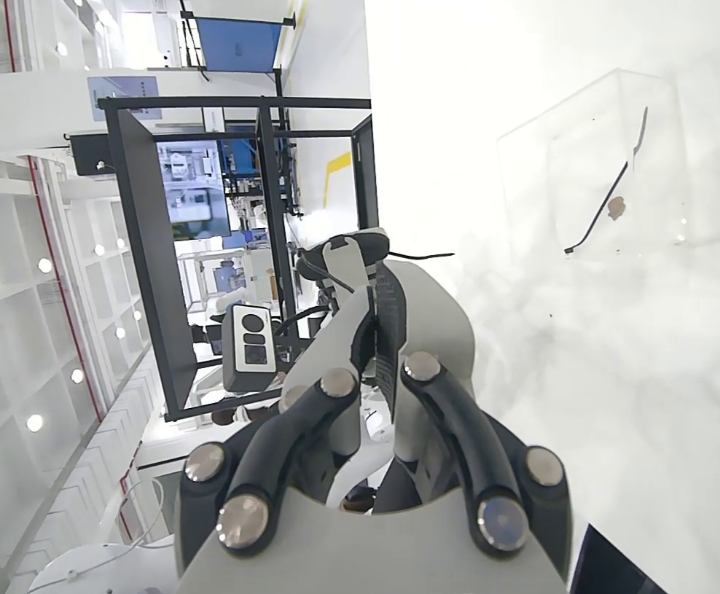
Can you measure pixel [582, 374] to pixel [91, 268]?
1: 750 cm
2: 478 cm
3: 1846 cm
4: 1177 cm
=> 2
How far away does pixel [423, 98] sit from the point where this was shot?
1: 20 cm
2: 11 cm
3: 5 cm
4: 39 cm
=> 4
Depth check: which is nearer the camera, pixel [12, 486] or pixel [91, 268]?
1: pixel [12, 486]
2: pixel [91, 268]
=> 1
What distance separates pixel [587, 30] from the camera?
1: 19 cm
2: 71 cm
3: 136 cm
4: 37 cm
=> 1
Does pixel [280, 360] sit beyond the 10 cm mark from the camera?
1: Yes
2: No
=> 1
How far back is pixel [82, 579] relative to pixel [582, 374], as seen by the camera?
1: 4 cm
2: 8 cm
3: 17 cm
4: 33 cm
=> 3
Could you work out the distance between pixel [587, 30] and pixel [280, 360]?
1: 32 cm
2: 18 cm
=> 1
